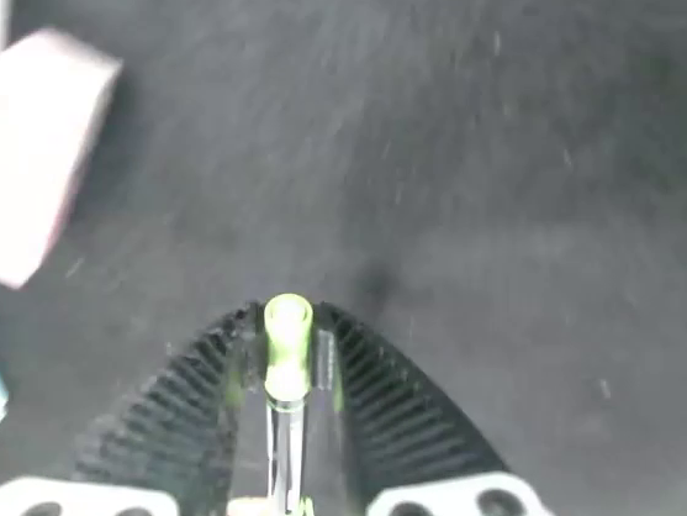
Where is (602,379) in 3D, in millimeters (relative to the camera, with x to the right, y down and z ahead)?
(74, 35, 165)

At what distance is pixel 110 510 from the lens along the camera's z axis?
0.073m

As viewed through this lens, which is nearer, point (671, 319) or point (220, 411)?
point (220, 411)

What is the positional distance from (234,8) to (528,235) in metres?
0.080

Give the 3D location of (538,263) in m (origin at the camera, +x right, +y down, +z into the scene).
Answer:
(0.047, 0.001, 0.137)

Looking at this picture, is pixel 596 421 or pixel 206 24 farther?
pixel 596 421

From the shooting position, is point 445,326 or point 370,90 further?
point 445,326

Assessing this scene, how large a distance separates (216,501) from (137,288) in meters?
0.081

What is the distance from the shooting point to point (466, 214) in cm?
12.8

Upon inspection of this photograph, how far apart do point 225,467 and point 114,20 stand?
8.3 centimetres

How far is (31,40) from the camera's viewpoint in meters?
0.105

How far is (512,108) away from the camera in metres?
0.109

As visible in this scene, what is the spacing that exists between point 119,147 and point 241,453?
0.135 meters

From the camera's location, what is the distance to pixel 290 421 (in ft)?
0.429

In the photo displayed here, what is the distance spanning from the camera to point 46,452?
22.9 cm

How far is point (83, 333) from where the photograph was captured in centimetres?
17.2

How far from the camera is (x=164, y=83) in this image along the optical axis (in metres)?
0.111
